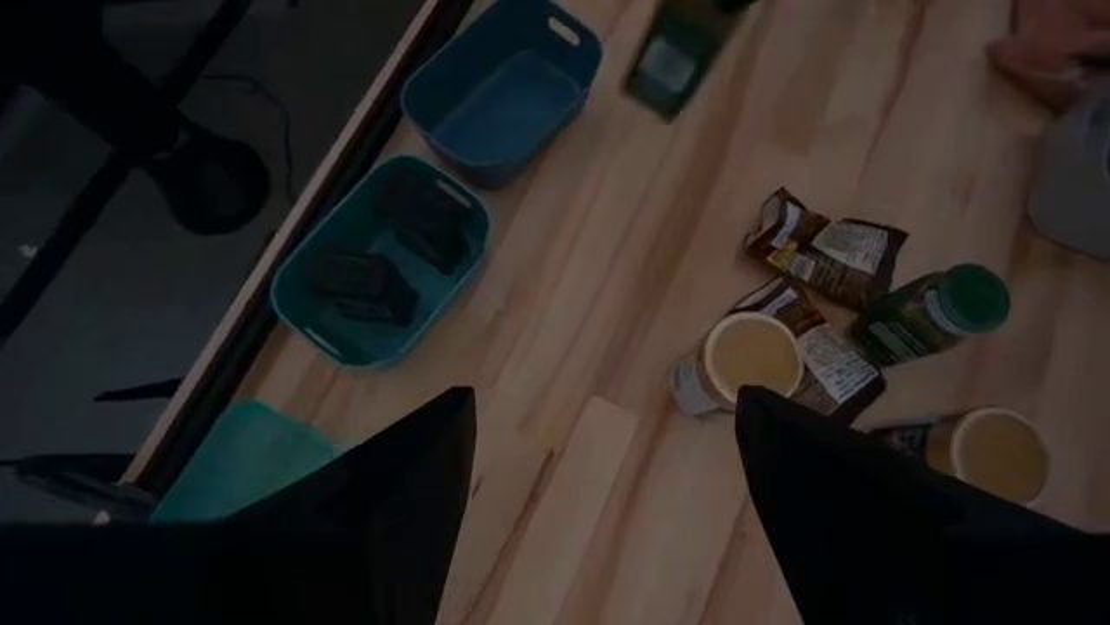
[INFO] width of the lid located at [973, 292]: 4 cm
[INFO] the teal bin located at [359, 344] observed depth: 44 cm
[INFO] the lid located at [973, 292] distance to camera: 34 cm
